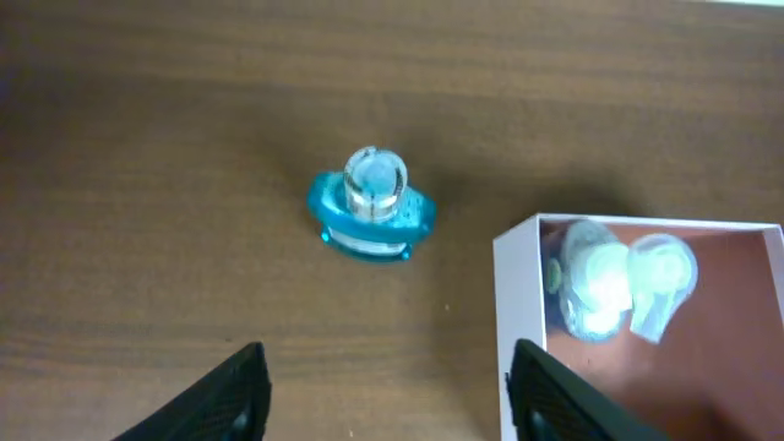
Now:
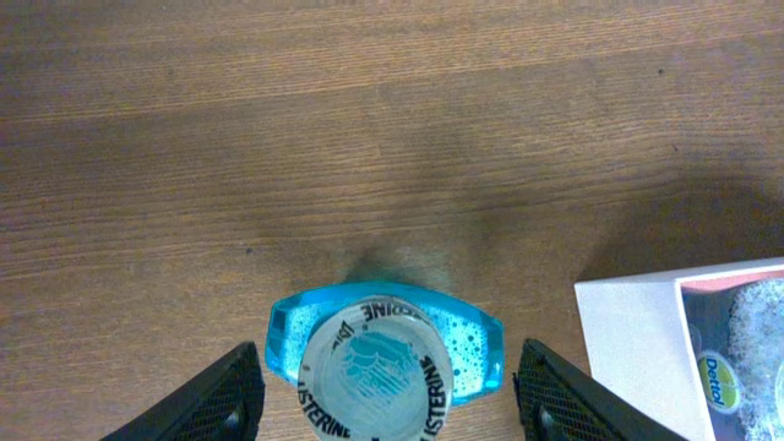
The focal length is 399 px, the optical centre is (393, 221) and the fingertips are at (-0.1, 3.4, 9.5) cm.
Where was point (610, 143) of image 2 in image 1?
[531, 157]
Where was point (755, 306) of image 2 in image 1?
[574, 232]
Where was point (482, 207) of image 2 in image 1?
[439, 182]
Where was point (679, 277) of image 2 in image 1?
[539, 214]
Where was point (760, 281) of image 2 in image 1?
[580, 219]
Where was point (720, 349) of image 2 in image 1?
[555, 256]
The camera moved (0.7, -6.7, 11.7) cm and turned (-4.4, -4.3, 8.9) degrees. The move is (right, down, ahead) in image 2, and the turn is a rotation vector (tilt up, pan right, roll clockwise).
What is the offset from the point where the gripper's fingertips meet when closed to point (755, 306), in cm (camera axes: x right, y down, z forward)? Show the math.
Same point in image 1: (574, 232)
Lens distortion: small
Without the rotation = (574, 232) rotated by (4.4, 4.3, -8.9) degrees = (609, 170)
Disparity in x = 609 - 755 = -146 px
Pixels from centre = 609 - 393 = 216 px
Depth = (focal length * move right - pixels from centre * move ahead) / disparity = (399 * 0.7 - 216 * 11.7) / (-146) = (279.3 - 2527.2) / (-146) = -2247.9 / (-146) = 15.4 cm
Right of the camera ~ 14.2 cm
Down from the camera ~ 3.3 cm
From the fingertips = (right, down, depth) - fingertips = (14.2, 3.3, 15.4) - (-0.1, 3.4, 9.5) = (14.3, -0.1, 5.9) cm
Would the fingertips close on that exact spot? no
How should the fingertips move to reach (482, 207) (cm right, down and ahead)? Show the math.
Same point in image 1: (439, 182)
Lens distortion: small
Without the rotation = (439, 182) rotated by (4.4, 4.3, -8.9) degrees = (461, 141)
Disparity in y = 141 - 207 = -66 px
Pixels from centre = 141 - 221 = -80 px
Depth = (focal length * move down - pixels from centre * move ahead) / disparity = (399 * (-6.7) - (-80) * 11.7) / (-66) = (-2673.3 - (-936)) / (-66) = -1737.3 / (-66) = 26.3 cm
Right of the camera = (x - centre x) * depth / focal length = (482 - 393) * 26.3 / 399 = 5.9 cm
Down from the camera = (y - centre y) * depth / focal length = (207 - 221) * 26.3 / 399 = -0.9 cm
From the fingertips = (right, down, depth) - fingertips = (5.9, -0.9, 26.3) - (-0.1, 3.4, 9.5) = (6.0, -4.3, 16.8) cm
Would the fingertips close on that exact spot? no
